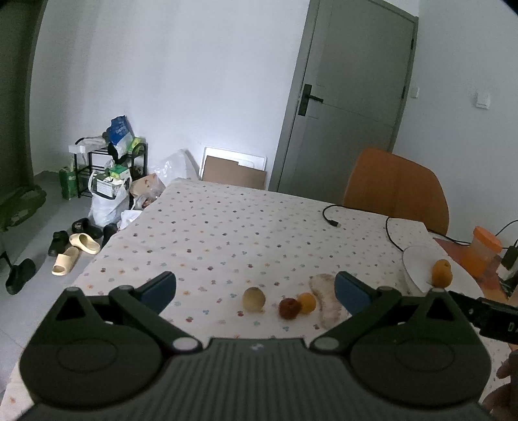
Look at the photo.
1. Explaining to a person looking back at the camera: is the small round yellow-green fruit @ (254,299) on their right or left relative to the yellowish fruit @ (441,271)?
right
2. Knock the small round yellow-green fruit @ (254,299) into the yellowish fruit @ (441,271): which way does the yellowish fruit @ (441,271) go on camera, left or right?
right
